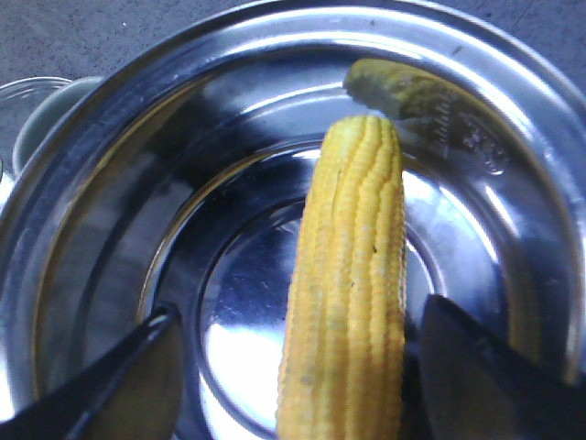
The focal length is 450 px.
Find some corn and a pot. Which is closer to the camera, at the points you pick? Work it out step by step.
Corn: at (341, 371), depth ≈ 14.4 cm
Pot: at (163, 192), depth ≈ 22.7 cm
Comparison: 14.4 < 22.7
Answer: corn
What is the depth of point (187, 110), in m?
0.205
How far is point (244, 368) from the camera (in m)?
0.216
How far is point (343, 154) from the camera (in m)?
0.179
